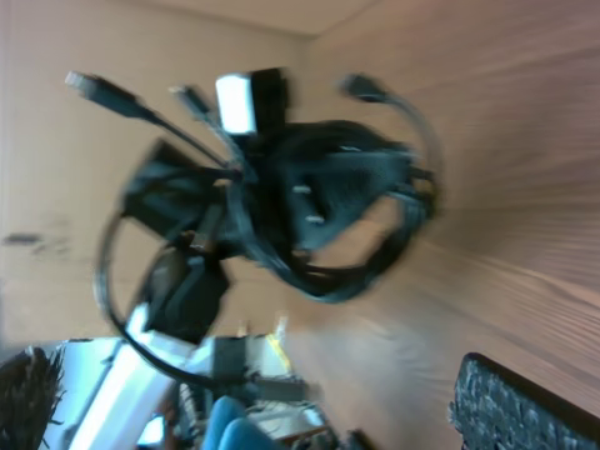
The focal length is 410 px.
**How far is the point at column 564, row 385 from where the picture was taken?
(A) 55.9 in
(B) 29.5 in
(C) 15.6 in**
(C)

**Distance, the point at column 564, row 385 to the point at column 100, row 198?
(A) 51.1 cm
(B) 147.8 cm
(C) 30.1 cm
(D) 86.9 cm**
(D)

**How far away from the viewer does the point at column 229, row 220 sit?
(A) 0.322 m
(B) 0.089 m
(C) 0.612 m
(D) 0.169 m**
(A)

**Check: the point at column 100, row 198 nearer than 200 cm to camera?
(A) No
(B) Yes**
(B)

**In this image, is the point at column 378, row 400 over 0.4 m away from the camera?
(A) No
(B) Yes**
(B)

